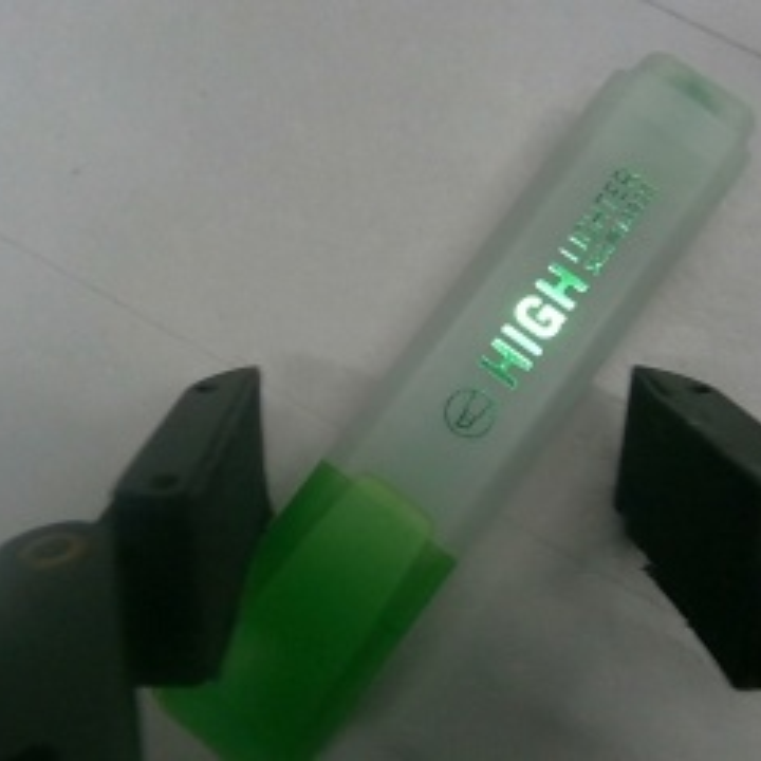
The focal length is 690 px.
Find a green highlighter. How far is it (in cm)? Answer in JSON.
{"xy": [391, 508], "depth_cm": 9.5}
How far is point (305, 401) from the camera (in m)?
0.111
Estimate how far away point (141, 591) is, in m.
0.066
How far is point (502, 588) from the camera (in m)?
0.106
